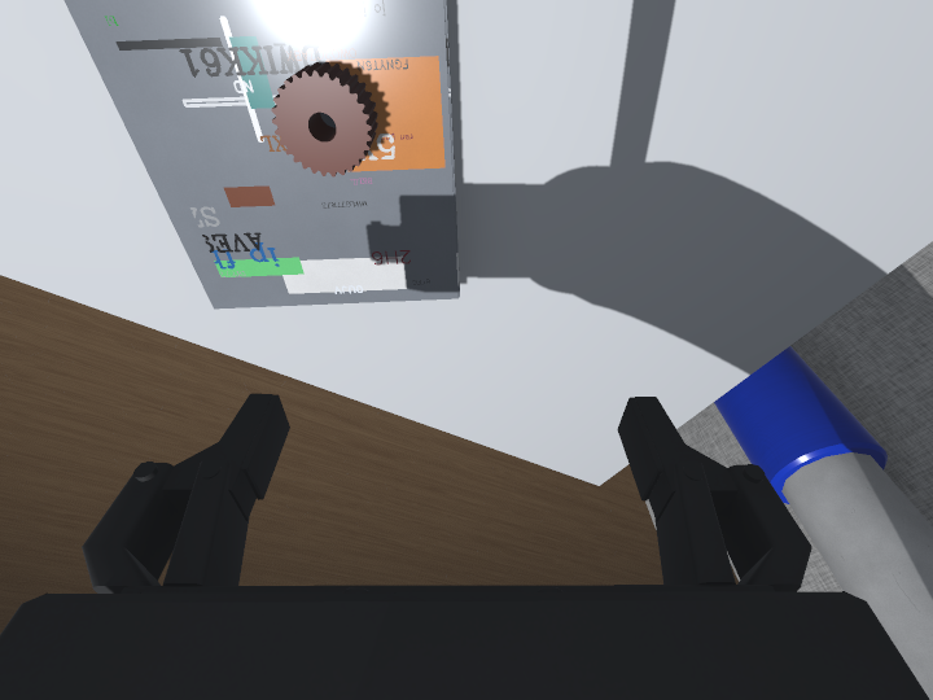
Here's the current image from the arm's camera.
Operator: Is the gear at pixel (314,130) rightward of where the gripper currently is?
Robot: no
Operator: How far does the TCP still need to travel forward to reach the level of the book at pixel (240,173)?
Robot: 4.6 in
Operator: side-to-side offset of the book at pixel (240,173) from fingertips
Robot: left 3.8 in
Operator: Work out how far the gripper fingertips are from pixel (770,211).
Robot: 8.6 in
Operator: Checking: how far is pixel (485,271) from my camera right now?
Robot: 10.2 in
Operator: How far do the fingertips need to slide left or right to match up with pixel (485,271)?
Robot: right 0.6 in
Operator: How far away does the gear at pixel (314,130) sit from the point where this was shot?
Robot: 6.9 in
Operator: Give the depth of pixel (315,34) relative to the camera.
Robot: 6.7 in
